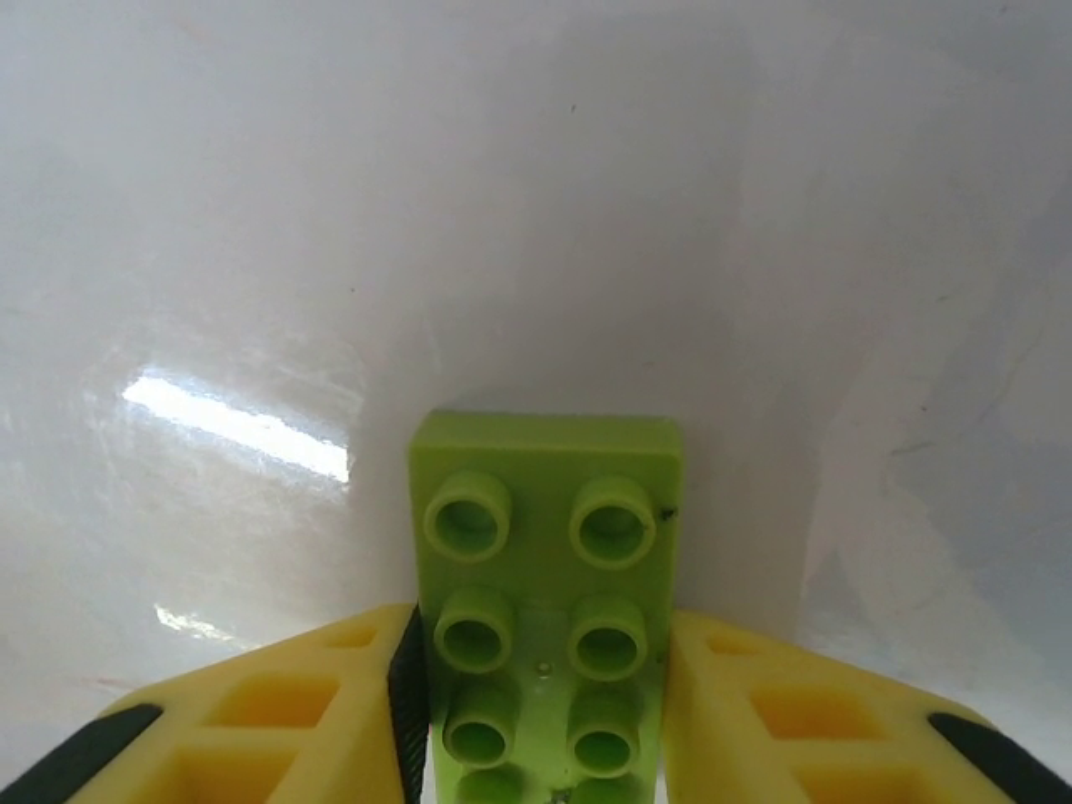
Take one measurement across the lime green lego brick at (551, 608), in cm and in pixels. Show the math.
Physical size ≈ 3.1 cm
Edge pixels: (421, 608), (670, 608)
Size in the image = 670 - 421 = 249 px
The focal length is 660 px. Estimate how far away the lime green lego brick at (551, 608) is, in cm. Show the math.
Distance = focal length * physical size / size in the image = 660 * 3.1 / 249 = 8.2 cm
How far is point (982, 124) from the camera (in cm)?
6.5
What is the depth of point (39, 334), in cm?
8.5
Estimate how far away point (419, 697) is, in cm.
8.7
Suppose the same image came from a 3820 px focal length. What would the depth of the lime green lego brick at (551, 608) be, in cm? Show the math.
Distance = focal length * physical size / size in the image = 3820 * 3.1 / 249 = 47.6 cm
